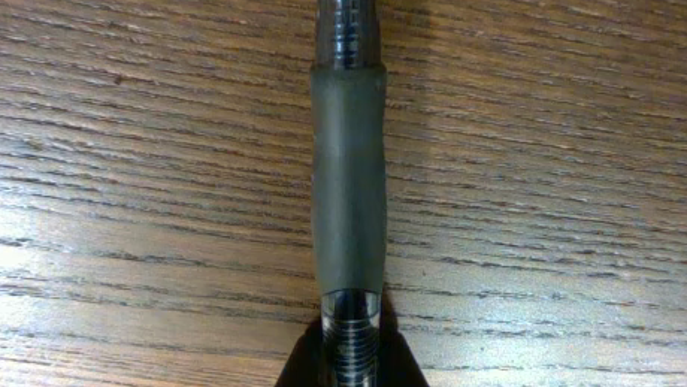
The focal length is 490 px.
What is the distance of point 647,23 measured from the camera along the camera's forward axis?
0.070 metres

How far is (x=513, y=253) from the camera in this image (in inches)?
3.43

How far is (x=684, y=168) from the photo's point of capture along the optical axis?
0.080 meters

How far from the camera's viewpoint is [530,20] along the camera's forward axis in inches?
2.75

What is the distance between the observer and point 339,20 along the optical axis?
65 millimetres

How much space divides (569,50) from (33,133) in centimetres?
8.5

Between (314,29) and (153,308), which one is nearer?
(314,29)

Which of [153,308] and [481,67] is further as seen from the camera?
[153,308]

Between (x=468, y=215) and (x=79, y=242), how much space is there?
2.70 inches

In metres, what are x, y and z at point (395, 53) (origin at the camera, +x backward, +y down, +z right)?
(-0.072, -0.021, 0.008)

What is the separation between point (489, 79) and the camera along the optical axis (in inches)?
2.91

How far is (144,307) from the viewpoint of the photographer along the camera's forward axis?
9.3cm

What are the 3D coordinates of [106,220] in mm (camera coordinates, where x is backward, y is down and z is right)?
(-85, 5, -41)

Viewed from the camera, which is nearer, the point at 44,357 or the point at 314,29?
the point at 314,29

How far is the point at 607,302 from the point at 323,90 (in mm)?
69

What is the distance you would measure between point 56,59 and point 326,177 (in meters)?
0.044

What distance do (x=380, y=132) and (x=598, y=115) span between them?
0.036m

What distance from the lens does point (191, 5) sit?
0.229ft

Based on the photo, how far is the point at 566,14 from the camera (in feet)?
0.228

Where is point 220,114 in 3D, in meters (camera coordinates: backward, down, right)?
(-0.077, -0.012, -0.019)

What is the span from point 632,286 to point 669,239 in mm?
11
